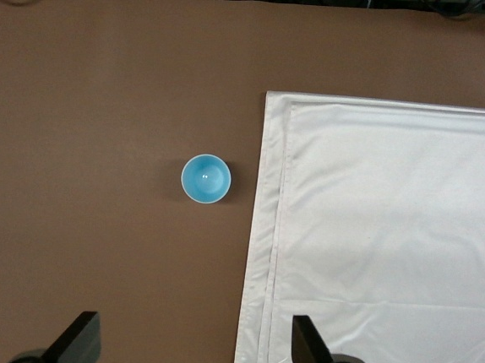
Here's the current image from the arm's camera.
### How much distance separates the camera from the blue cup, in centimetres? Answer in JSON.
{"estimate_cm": 59.2}

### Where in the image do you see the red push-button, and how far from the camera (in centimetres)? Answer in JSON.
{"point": null, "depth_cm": null}

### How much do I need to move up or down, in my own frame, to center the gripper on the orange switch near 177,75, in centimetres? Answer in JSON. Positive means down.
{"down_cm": null}

